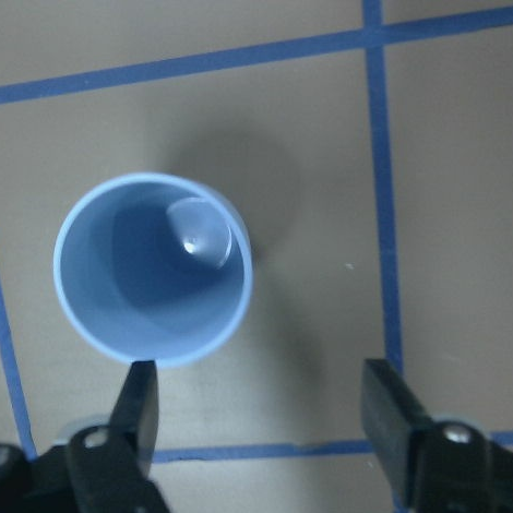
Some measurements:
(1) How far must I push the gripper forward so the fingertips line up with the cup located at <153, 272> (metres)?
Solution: 0.129 metres more.
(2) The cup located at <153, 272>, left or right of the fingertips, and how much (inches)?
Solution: Just about 2.1 inches to the left.
